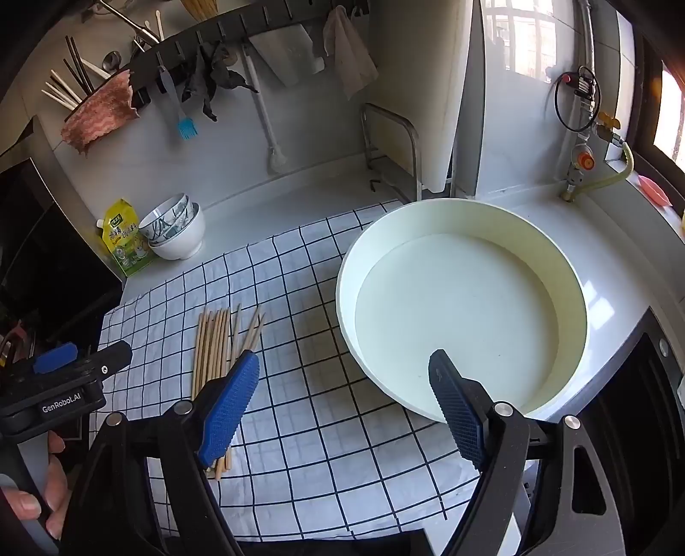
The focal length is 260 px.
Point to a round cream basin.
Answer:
(573, 273)

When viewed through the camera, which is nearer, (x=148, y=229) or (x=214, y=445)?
(x=214, y=445)

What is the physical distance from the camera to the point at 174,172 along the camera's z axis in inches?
16.95

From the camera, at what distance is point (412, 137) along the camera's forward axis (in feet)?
1.05

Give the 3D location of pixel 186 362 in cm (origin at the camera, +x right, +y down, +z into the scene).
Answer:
(-23.5, 10.7, 33.3)

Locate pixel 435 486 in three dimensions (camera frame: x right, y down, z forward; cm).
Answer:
(9.2, 19.5, 19.7)

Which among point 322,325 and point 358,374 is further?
point 322,325

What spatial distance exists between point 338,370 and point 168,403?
0.26m

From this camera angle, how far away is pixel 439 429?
23.5 cm

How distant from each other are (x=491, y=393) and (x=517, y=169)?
388 mm

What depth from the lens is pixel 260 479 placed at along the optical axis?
228mm

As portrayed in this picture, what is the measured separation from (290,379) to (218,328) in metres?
0.14

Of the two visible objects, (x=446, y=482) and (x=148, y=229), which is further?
(x=148, y=229)

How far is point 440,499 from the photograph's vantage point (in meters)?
0.19

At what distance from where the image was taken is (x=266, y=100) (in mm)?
390

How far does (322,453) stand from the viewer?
0.24 m

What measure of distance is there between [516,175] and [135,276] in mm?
863

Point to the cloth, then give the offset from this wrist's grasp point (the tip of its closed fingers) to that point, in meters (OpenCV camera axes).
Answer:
(299, 406), offset (-0.051, 0.095, 0.149)

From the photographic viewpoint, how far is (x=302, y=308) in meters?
0.36

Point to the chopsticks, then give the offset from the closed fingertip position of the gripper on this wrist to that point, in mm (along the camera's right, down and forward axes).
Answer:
[218,342], offset (-180, 36, 213)
